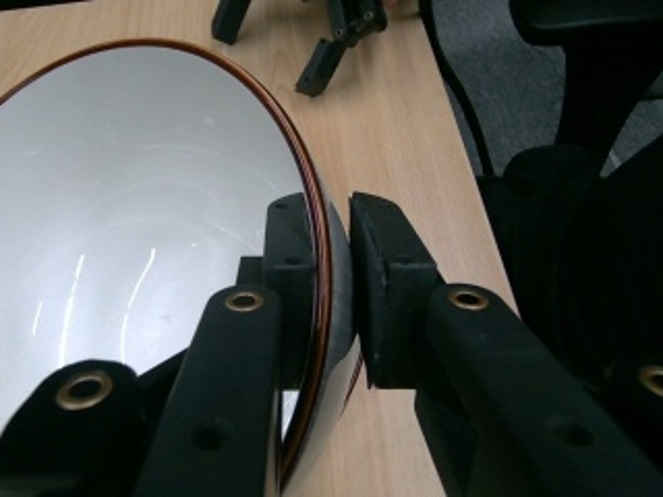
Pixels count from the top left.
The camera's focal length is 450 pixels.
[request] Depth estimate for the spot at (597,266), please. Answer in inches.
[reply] 12.6 in.
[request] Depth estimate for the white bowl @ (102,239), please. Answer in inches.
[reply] 6.7 in.
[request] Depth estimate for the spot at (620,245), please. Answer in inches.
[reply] 12.2 in.
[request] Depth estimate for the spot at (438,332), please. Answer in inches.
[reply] 2.9 in.
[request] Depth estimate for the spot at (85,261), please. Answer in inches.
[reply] 6.7 in.
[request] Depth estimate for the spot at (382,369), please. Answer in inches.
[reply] 3.4 in.
